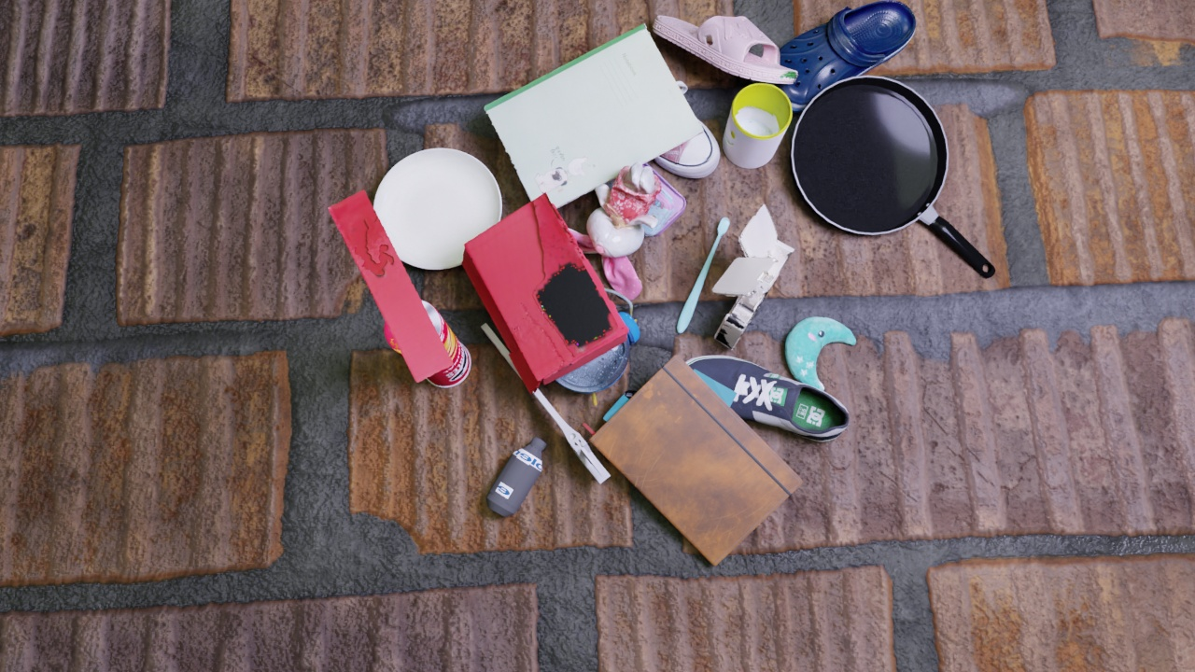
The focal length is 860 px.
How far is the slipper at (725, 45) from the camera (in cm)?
121.5
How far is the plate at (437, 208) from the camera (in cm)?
122.6
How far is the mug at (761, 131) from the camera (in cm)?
121.1
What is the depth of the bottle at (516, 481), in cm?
114.0
